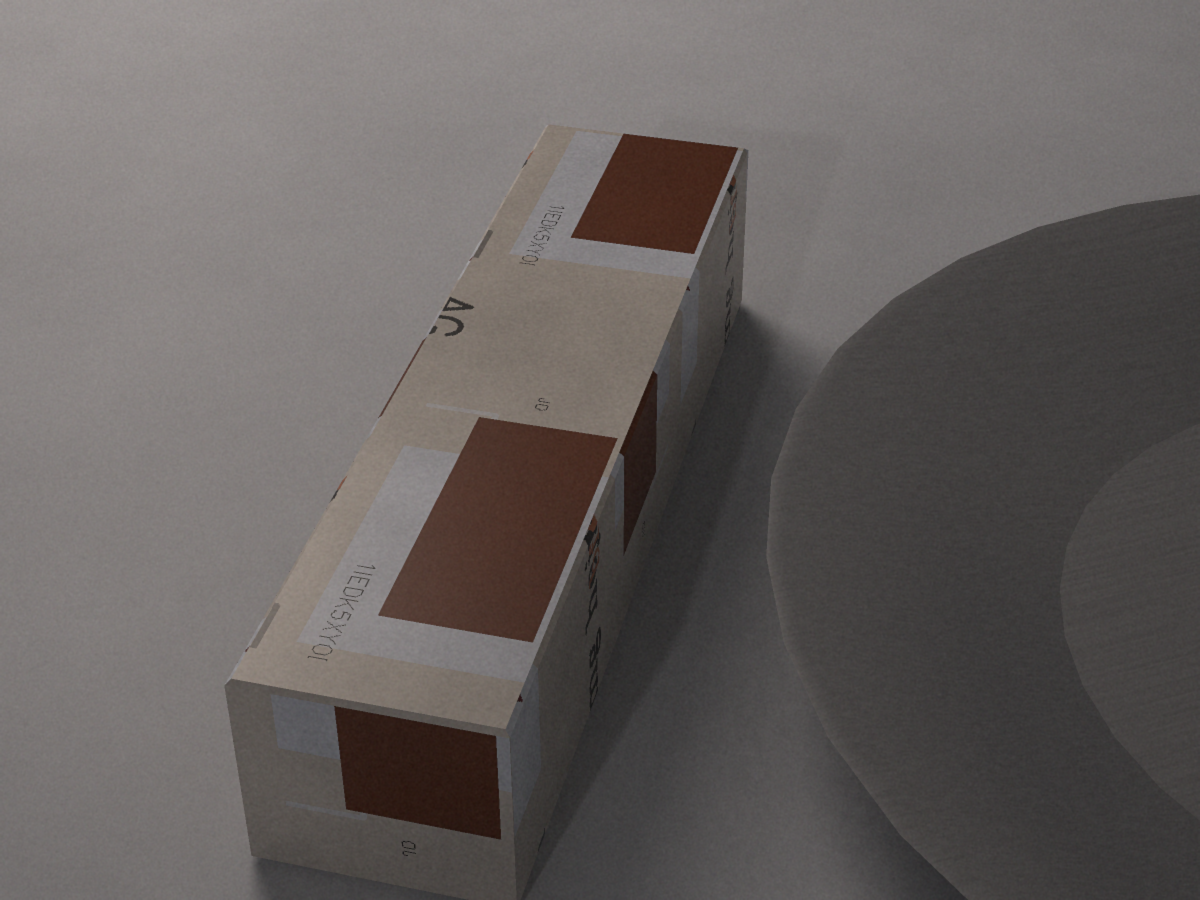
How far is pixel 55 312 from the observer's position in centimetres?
42.9

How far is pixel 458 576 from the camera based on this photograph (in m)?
0.306

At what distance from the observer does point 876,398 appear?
1.224 feet

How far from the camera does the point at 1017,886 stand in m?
0.282

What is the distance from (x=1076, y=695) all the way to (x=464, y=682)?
4.14 inches

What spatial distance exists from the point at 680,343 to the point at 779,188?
11.3cm

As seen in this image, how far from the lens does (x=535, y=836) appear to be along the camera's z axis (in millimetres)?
307

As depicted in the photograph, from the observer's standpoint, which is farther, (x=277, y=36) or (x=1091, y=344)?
(x=277, y=36)

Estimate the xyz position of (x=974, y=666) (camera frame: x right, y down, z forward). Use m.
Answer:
(0.060, 0.035, 0.328)

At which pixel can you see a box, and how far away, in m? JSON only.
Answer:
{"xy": [494, 527], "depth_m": 0.315}

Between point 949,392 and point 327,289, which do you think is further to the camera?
point 327,289

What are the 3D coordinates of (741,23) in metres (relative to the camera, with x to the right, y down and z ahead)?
(0.037, -0.111, 0.535)

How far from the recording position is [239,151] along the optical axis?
1.582 ft

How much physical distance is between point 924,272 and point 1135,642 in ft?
0.399

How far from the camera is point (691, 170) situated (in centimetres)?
40.0

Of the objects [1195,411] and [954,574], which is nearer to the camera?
[954,574]

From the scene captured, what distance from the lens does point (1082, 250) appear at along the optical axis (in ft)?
1.349

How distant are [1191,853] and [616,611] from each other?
99mm
